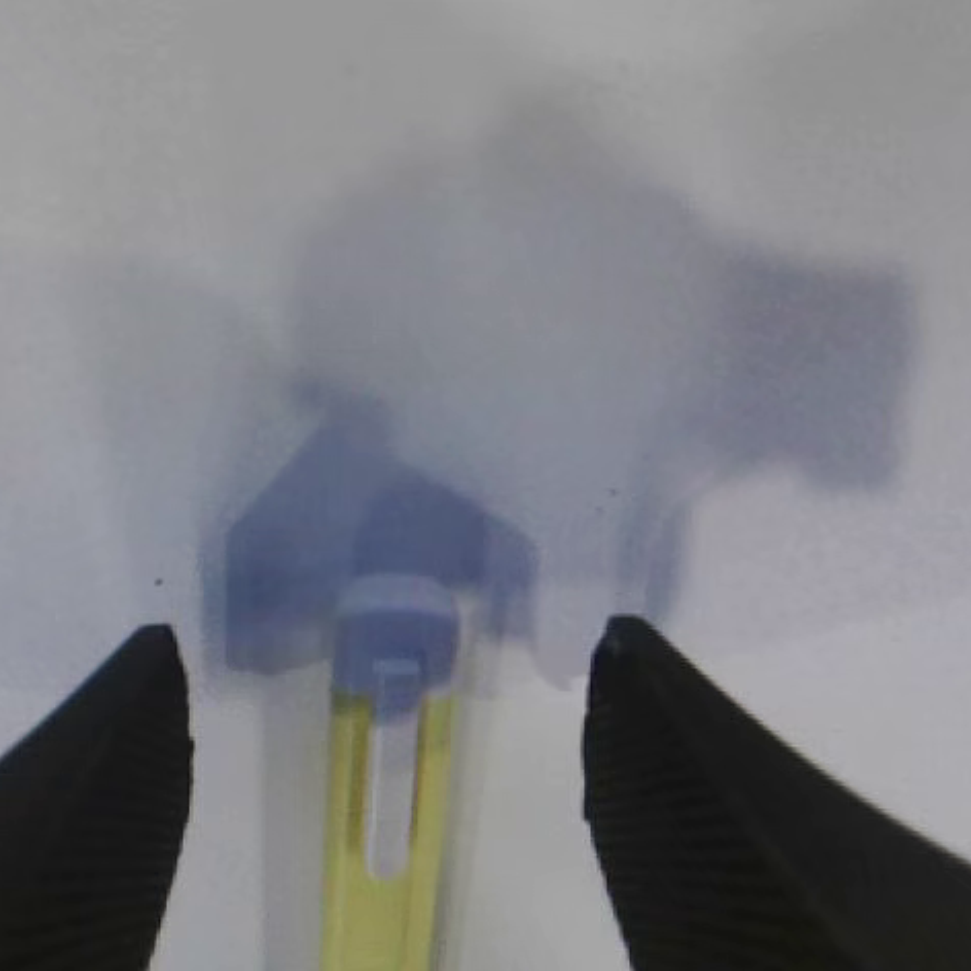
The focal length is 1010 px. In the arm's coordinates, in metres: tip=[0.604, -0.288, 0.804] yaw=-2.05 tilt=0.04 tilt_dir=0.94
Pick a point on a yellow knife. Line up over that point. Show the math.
Yellow knife: at (398, 828)
Going straight down, the gripper lands at: (378, 649)
Offset right in the image ≈ 0.003 m
Offset up in the image ≈ -0.022 m
Image right, in the arm's axes = (cos(yaw), sin(yaw)) = (cos(-2.05), sin(-2.05)) = (-0.461, -0.887)
Image up, in the arm's axes = (-sin(yaw), cos(yaw)) = (0.887, -0.461)
Move = offset right · image right + offset up · image up = 0.003 · (-0.461, -0.887) + (-0.022) · (0.887, -0.461) = (-0.021, 0.007) m
New position = tip + move = (0.604, -0.288) + (-0.021, 0.007) = (0.583, -0.281) m
Distance to move = √((-0.021)² + 0.007²) = 0.022 m
Lined up already (within 0.02 m)? 0.022 ≥ 0.02, so no
